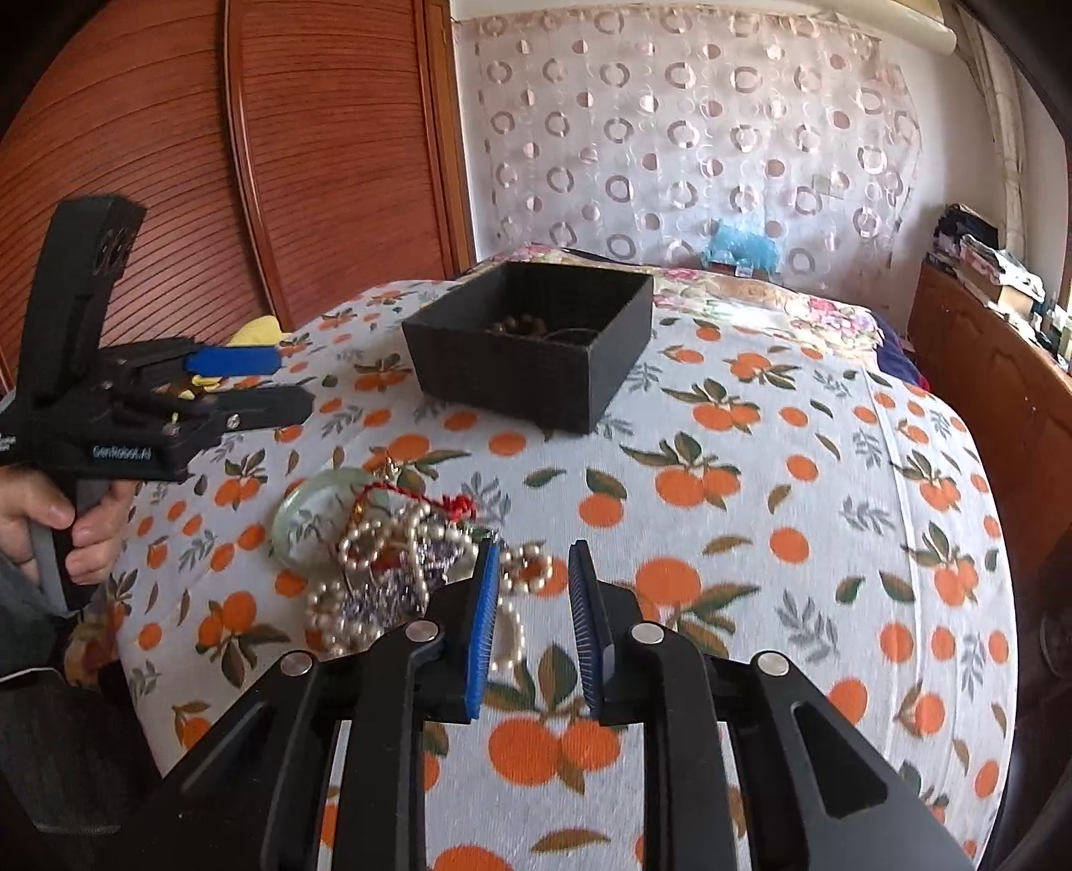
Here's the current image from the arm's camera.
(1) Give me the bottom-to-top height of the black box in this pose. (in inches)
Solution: Roughly 2.2 inches.
